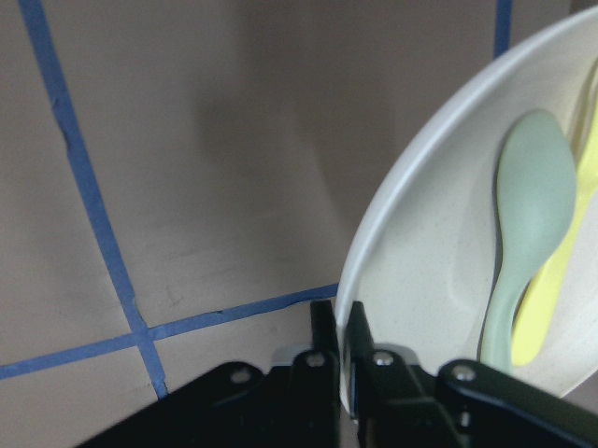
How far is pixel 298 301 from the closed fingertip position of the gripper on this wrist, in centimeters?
13.2

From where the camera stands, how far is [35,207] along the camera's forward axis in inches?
9.12

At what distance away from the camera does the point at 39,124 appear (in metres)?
0.22

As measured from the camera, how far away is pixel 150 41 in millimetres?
213

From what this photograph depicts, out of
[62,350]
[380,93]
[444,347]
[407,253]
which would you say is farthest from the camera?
[62,350]

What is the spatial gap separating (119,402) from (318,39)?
260 mm

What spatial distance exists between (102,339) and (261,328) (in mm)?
98

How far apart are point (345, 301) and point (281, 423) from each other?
0.07 metres

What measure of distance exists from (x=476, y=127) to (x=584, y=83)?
5.2cm

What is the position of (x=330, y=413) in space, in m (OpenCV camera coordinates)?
(0.005, 0.039, 0.089)

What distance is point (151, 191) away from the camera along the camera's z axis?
24.1 centimetres

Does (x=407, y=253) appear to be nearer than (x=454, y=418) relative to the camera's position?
No

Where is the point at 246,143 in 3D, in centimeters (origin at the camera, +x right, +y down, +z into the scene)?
(-3.3, -4.4, 24.1)

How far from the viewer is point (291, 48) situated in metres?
0.23

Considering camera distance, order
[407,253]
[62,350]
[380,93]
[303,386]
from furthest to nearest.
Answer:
[62,350], [380,93], [407,253], [303,386]

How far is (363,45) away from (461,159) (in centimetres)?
10.3

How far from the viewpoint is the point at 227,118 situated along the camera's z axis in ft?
0.77

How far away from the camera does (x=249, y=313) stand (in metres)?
0.28

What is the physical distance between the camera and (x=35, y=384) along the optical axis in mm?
272

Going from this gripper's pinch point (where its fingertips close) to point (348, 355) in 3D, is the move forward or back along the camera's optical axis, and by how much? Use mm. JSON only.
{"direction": "back", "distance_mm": 26}

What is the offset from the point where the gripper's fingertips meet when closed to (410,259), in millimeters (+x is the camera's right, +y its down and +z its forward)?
(31, -24, 20)

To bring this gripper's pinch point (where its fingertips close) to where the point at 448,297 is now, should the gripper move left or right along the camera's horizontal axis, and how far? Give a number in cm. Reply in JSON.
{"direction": "right", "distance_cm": 5.3}

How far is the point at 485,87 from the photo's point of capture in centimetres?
13.4

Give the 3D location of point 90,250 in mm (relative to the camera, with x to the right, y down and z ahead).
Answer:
(-122, 16, 247)

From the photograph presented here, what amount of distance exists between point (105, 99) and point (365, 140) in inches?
5.55

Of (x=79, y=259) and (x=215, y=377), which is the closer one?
(x=215, y=377)

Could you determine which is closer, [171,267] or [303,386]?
[303,386]
